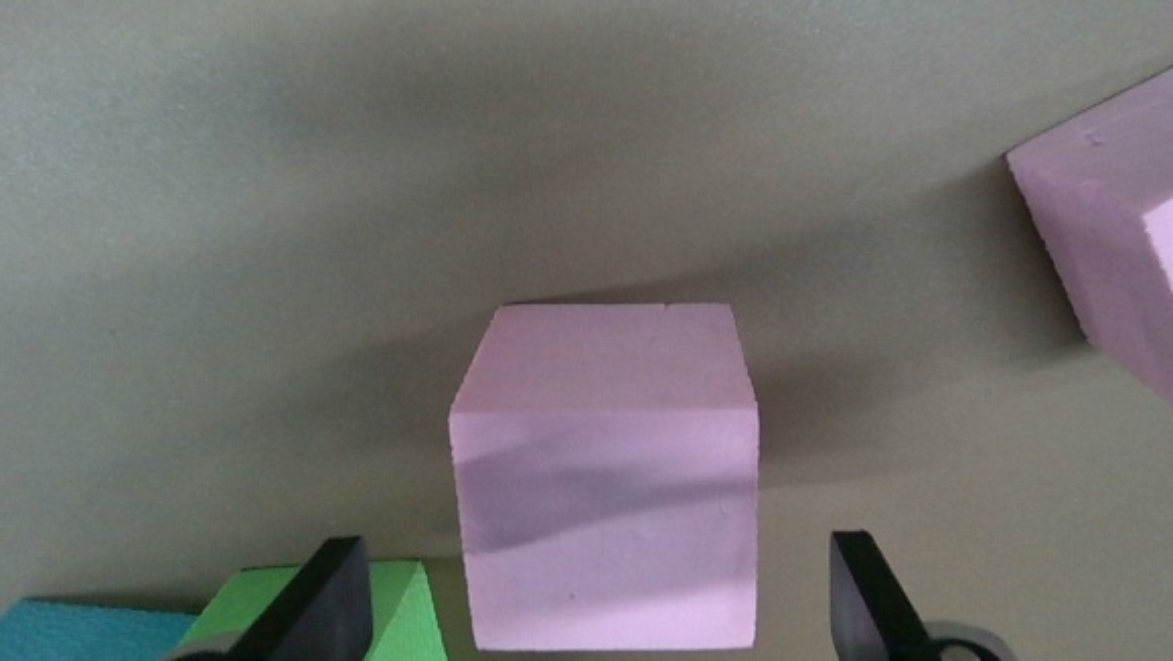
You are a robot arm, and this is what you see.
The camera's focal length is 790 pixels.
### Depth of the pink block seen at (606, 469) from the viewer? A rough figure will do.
16 centimeters

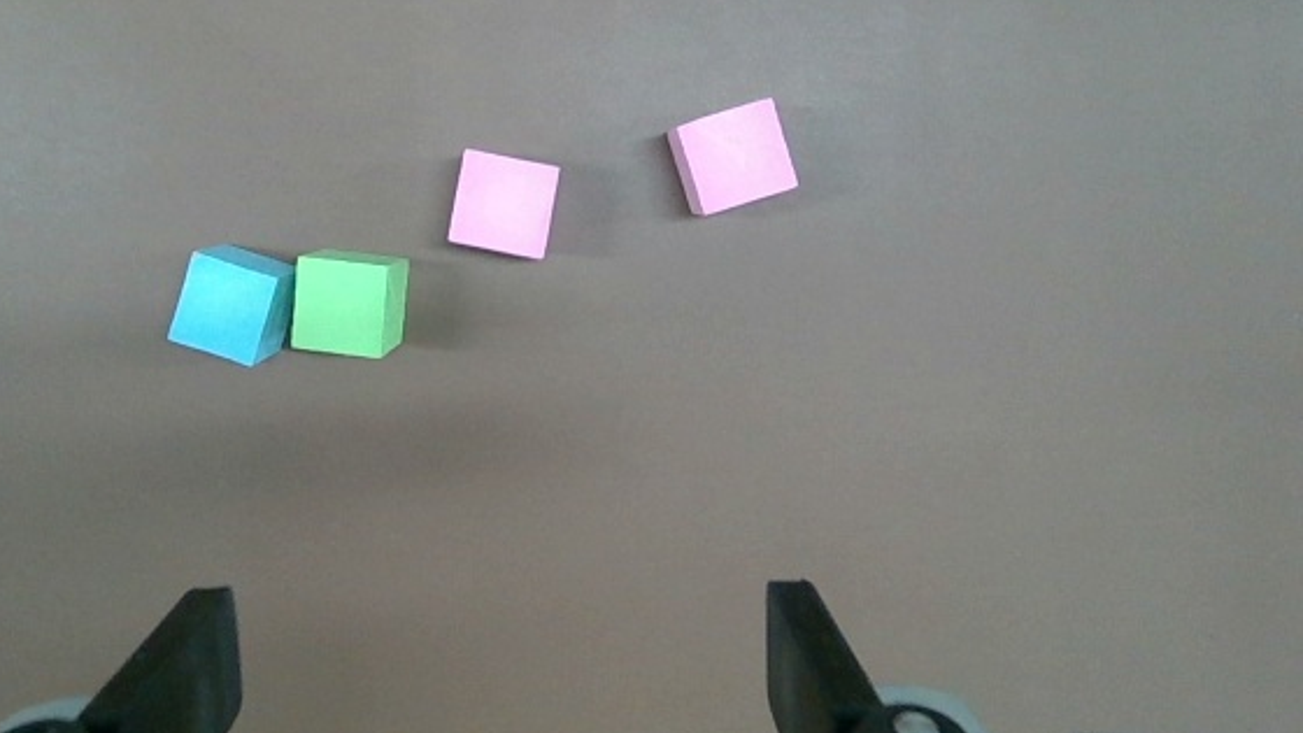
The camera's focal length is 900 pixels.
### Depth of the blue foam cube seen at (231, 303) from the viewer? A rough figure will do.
58 centimeters

